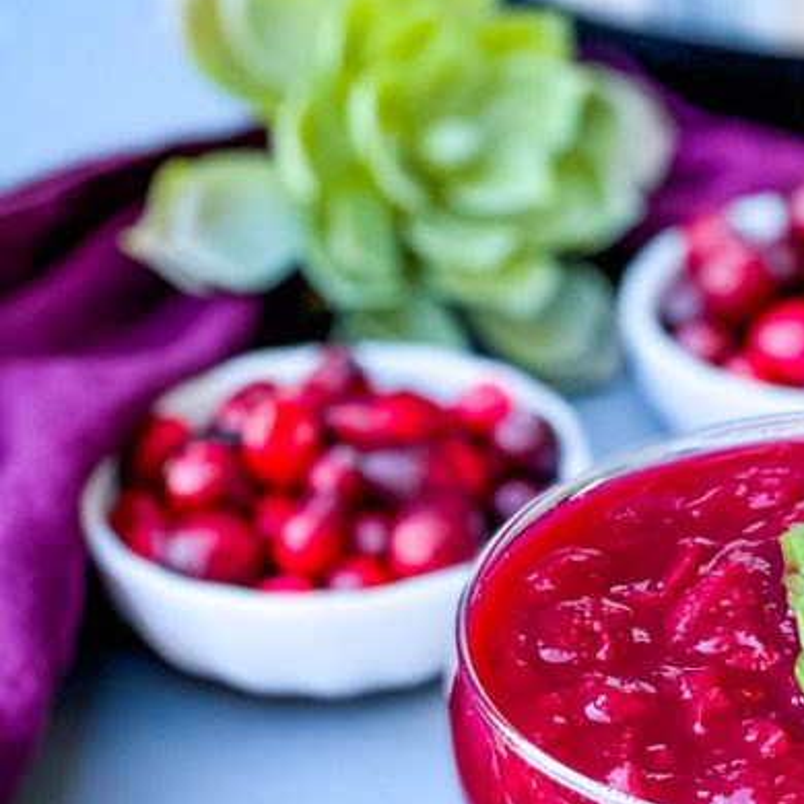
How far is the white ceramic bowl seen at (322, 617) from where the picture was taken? 74.6 cm
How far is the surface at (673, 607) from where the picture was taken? 64.3 cm
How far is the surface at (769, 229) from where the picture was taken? 86.1 cm
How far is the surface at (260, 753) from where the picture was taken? 75.8 cm
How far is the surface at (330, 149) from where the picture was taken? 84.6 cm
